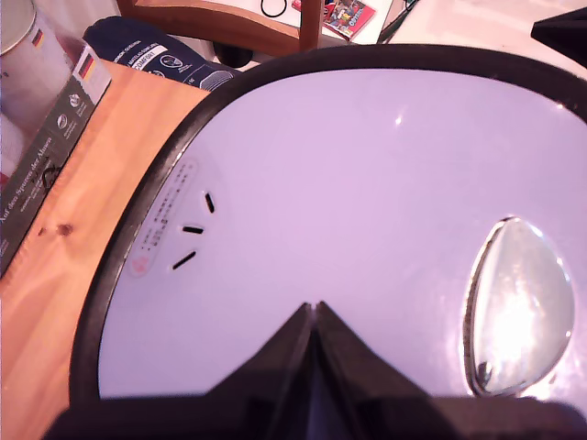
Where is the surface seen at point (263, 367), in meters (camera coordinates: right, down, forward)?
(-0.007, 0.032, 0.091)

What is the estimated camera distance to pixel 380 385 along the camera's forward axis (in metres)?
0.082

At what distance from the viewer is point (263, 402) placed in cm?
6.8

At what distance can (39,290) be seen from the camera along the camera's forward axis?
37.7 centimetres

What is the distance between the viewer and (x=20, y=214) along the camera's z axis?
15.00 inches

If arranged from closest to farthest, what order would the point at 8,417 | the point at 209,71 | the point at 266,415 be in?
the point at 266,415 < the point at 8,417 < the point at 209,71

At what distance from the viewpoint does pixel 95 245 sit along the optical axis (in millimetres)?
391

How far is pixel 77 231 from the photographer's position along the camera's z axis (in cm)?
39.6

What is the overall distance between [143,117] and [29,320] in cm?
22.2

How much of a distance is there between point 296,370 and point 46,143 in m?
0.393

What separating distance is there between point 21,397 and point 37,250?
0.420ft

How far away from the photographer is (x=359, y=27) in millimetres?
859

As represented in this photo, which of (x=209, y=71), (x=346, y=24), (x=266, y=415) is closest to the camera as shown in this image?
(x=266, y=415)

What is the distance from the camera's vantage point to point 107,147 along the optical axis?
42.7 centimetres

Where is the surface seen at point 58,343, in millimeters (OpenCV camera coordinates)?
(-205, 108, 359)

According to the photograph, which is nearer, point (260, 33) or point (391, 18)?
point (260, 33)

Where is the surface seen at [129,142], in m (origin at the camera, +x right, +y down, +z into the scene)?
(-0.172, -0.078, 0.429)

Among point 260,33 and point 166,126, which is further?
point 260,33

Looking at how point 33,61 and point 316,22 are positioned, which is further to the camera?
point 316,22

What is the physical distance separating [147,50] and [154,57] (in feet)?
0.057

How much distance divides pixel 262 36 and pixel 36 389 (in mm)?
545

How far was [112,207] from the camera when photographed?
0.404m
